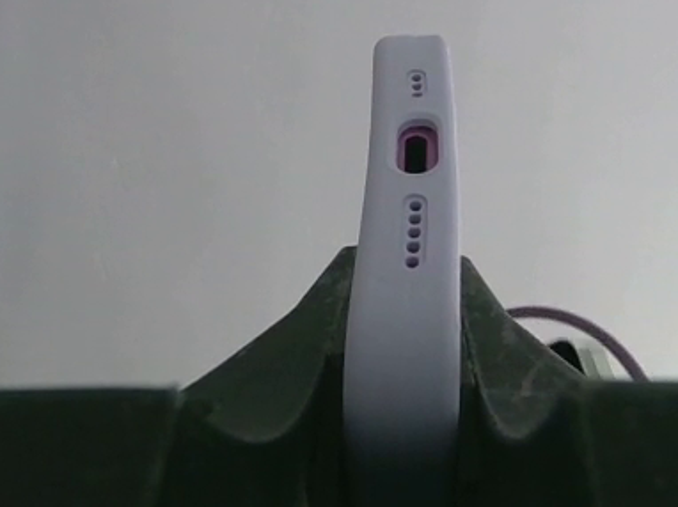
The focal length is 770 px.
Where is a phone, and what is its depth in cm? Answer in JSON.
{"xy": [403, 371], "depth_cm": 8.4}
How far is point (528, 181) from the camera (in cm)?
88.6
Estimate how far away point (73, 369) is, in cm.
82.7
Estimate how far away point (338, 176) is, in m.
0.855
